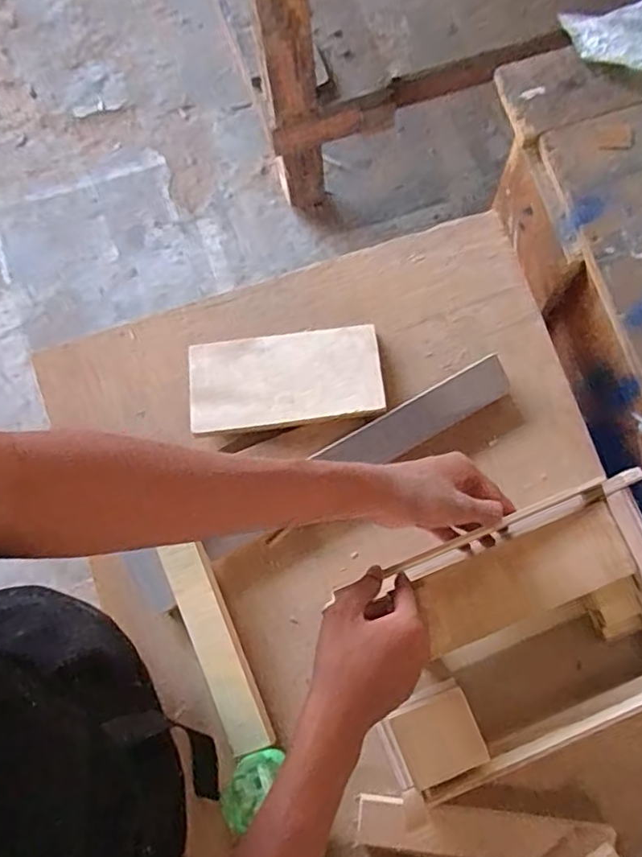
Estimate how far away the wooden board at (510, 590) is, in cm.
53.9
